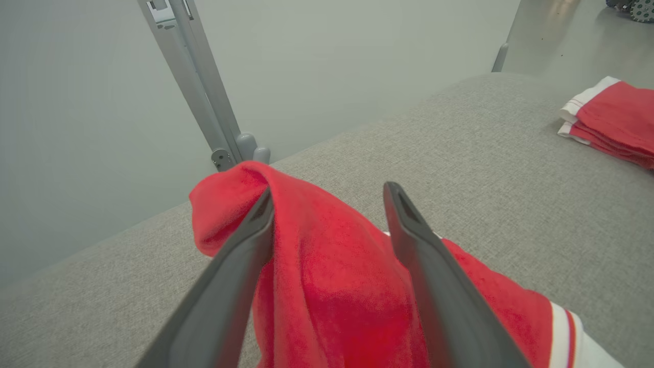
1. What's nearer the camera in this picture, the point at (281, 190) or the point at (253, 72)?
point at (281, 190)
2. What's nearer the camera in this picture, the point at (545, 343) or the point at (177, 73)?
point at (545, 343)
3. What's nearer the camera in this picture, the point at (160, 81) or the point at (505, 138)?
point at (505, 138)
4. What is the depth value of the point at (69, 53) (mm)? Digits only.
321
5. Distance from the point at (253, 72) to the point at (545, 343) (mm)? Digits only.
527
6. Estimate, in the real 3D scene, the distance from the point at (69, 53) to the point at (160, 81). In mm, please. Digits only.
114
